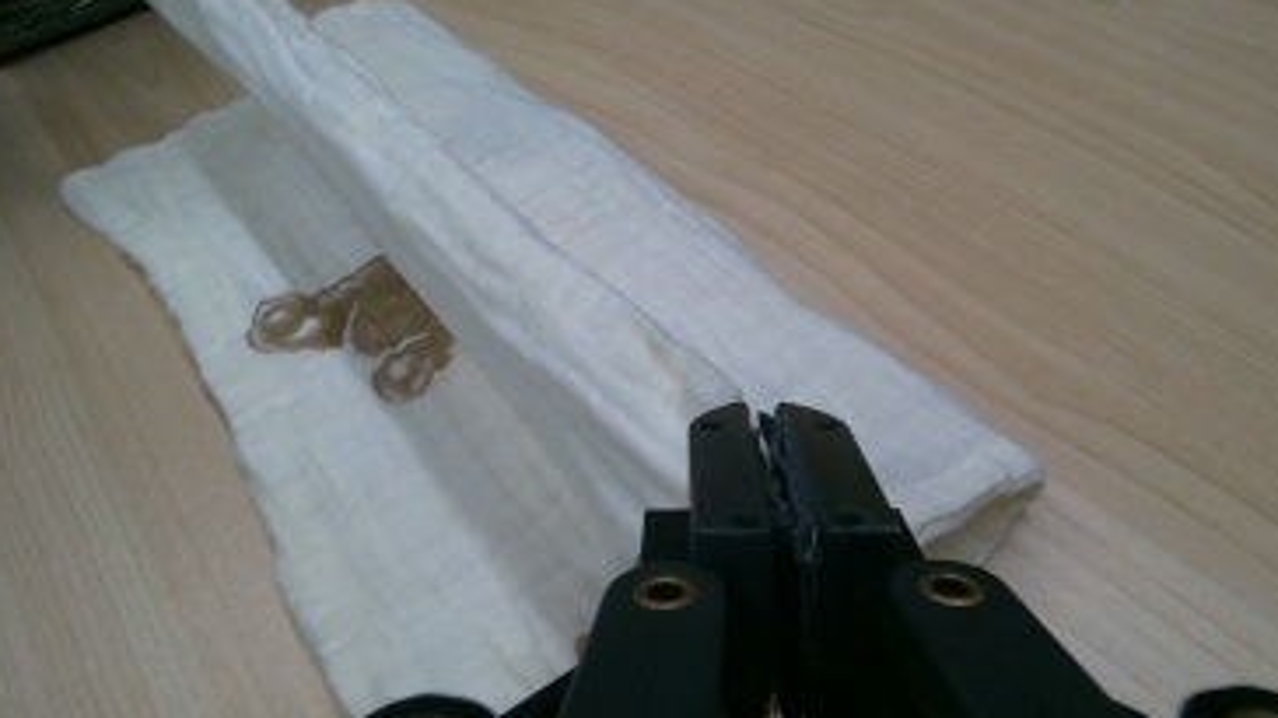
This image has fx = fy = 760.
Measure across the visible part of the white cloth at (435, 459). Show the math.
Actual size ≈ 15.4 cm
Edges: (306, 635), (647, 173)
Apparent size = √((647 − 306)² + (635 − 173)²) = 574 px
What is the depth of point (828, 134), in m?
0.256
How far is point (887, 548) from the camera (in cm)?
7.4
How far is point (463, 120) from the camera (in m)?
0.245
